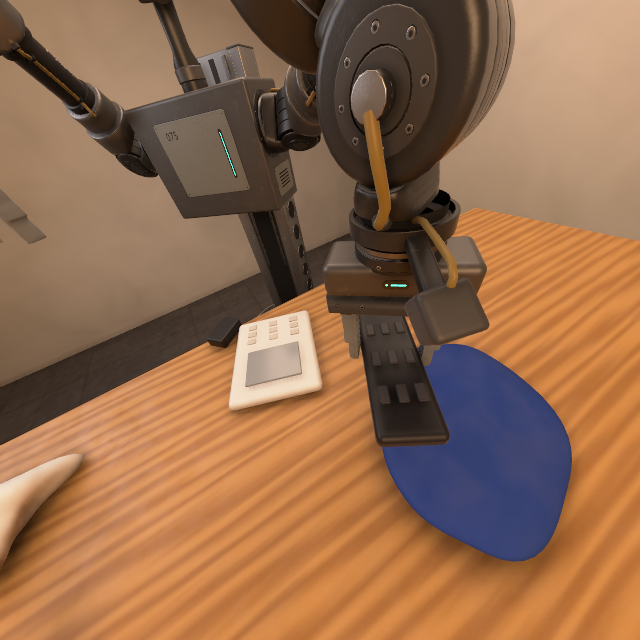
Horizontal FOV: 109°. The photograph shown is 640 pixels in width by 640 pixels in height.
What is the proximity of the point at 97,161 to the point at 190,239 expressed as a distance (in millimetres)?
600

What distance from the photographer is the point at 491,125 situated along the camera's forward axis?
3.229ft

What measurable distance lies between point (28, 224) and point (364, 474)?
1.813 feet

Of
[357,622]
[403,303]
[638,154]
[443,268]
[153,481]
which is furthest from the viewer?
[638,154]

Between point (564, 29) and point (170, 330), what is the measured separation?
2444mm

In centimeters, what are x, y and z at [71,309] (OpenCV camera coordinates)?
(-175.8, -7.4, 159.2)

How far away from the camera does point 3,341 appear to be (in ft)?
4.913

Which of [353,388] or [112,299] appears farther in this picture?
[112,299]

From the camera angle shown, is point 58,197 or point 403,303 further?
point 58,197

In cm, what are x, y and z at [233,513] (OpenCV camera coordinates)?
(-10.7, 24.0, 27.9)

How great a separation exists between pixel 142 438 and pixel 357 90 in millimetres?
504

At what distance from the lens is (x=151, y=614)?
231mm

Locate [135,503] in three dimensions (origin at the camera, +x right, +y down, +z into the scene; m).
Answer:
(-0.250, 0.248, 0.305)

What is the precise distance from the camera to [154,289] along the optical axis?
1795 millimetres

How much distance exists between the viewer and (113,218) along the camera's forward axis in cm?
145.5

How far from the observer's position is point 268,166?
1.901 ft

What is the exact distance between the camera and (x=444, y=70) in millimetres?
78

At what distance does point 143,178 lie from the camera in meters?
1.428

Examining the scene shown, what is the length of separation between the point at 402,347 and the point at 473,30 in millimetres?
217

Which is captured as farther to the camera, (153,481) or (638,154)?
(638,154)

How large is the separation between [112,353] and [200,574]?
202.2 centimetres

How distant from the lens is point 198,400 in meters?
0.404

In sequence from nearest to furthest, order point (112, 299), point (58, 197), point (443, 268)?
point (443, 268), point (58, 197), point (112, 299)
